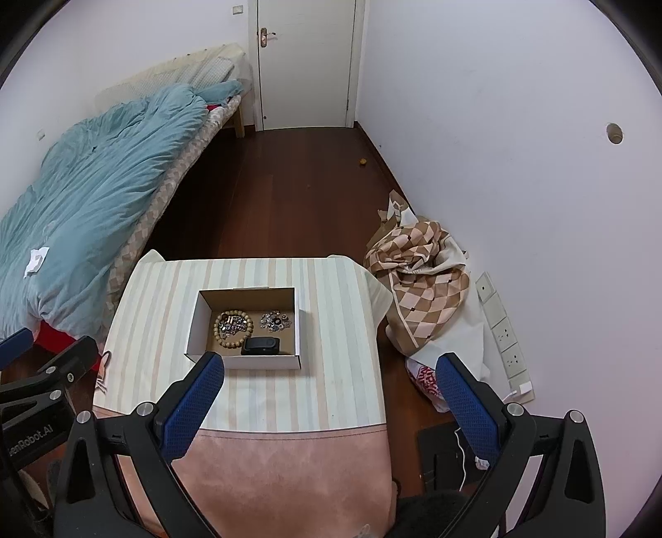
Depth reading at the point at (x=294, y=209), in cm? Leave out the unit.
134.2
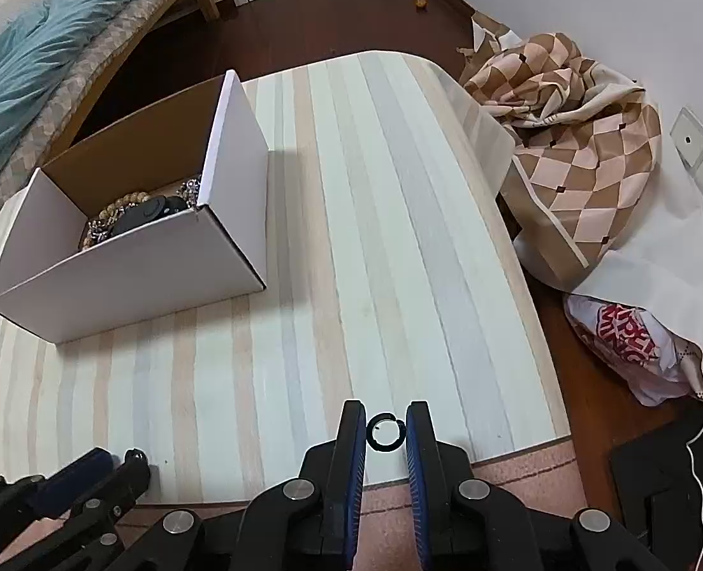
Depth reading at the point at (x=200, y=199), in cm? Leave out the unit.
15.0
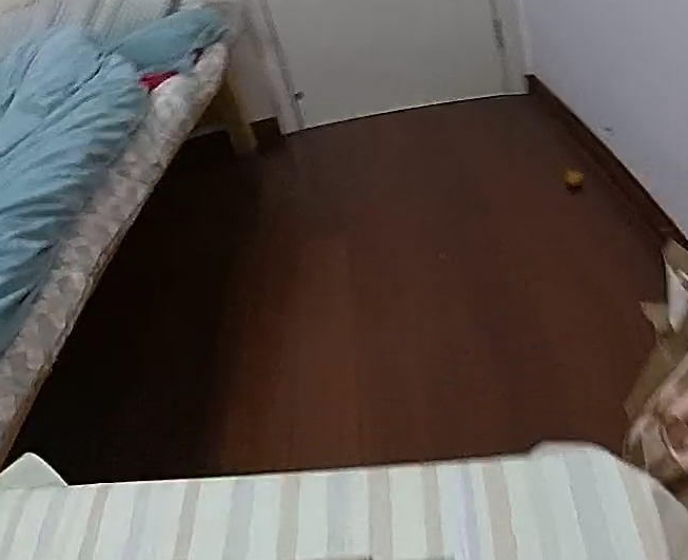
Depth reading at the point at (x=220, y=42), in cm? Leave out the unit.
191.5
